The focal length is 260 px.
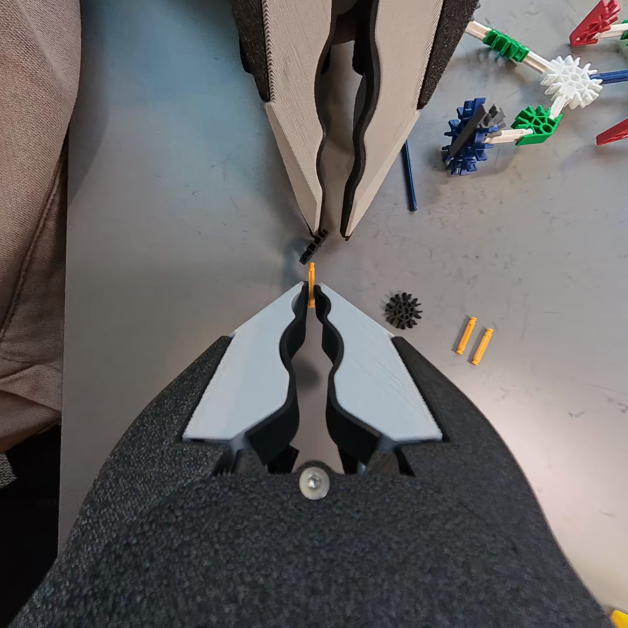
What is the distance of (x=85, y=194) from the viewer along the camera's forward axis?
14.6 cm

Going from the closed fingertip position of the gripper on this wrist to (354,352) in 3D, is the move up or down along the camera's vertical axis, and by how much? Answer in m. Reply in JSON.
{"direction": "down", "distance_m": 0.028}

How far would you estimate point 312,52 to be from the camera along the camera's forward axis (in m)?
0.100

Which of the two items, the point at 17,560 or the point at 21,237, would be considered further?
the point at 17,560

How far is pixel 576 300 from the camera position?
0.599 ft

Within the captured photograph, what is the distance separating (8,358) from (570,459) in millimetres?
350

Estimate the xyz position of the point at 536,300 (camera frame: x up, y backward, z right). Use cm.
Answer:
(0.9, -17.9, 15.2)

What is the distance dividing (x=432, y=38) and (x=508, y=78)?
13.7 centimetres

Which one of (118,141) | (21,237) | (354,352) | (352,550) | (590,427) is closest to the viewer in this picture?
(352,550)

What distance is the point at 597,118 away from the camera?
192 mm

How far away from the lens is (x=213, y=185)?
156 mm

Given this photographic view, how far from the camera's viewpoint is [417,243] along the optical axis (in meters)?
0.171

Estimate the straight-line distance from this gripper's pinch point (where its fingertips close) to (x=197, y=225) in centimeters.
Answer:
7.7

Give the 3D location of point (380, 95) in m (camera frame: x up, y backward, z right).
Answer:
(0.091, -0.110, 0.028)

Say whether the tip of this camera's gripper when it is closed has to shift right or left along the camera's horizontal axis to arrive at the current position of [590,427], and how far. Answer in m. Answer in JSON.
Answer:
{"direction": "right", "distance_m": 0.188}

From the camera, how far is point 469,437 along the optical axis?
0.064 meters

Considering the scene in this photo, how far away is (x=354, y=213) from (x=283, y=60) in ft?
0.222

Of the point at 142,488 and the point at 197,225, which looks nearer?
the point at 142,488

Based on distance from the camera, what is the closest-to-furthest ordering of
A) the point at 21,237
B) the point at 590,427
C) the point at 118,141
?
the point at 21,237
the point at 118,141
the point at 590,427

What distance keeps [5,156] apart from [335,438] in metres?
0.181

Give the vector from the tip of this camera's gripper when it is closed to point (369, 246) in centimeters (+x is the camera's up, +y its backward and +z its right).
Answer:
(2.8, -1.4, 3.5)

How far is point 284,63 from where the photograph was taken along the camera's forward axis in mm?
101

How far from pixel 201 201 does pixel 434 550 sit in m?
0.175

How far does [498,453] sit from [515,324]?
15.0cm

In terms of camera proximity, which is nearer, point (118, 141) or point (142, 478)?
point (142, 478)

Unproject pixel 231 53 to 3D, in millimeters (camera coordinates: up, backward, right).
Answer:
(159, -161, -50)

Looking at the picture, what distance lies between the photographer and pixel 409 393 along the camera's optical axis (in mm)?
75
